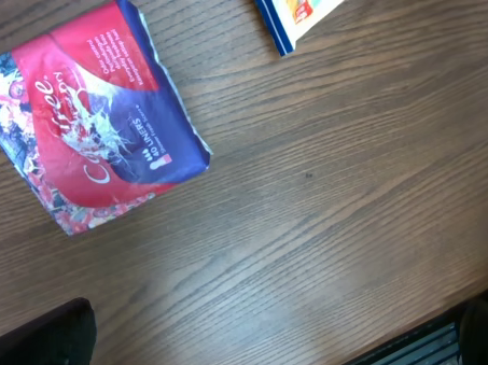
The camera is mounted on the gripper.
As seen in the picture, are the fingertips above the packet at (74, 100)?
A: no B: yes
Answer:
A
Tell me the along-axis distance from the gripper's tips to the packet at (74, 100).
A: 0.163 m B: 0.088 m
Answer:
A
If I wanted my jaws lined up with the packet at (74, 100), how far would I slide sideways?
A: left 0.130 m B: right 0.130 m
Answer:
A
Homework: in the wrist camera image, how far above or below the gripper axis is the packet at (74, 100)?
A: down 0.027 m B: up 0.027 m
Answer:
B
